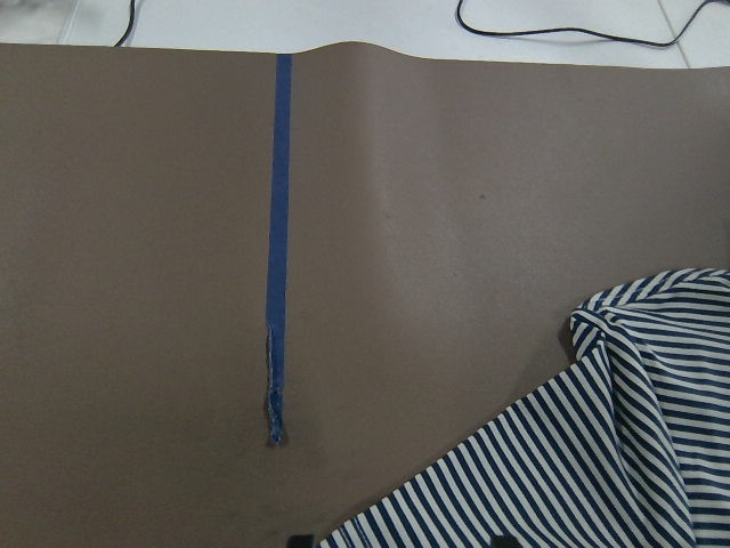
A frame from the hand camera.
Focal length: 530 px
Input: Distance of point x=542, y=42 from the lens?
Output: ~55.0 cm
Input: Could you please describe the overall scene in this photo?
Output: A brown, slightly wrinkled sheet covers most of the view, with a blue strip running down it from the far edge. A navy and white striped fabric lies bunched at the lower right. Beyond the sheet there are white tiles with black cables lying on them.
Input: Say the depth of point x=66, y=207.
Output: ~29.3 cm
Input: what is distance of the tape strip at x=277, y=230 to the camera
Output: ~29.8 cm
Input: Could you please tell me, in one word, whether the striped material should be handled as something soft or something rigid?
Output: Soft
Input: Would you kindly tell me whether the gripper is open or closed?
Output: It appears to be open.
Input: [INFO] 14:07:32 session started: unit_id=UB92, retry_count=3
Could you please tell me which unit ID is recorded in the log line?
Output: The unit ID recorded in the log line is UB92.
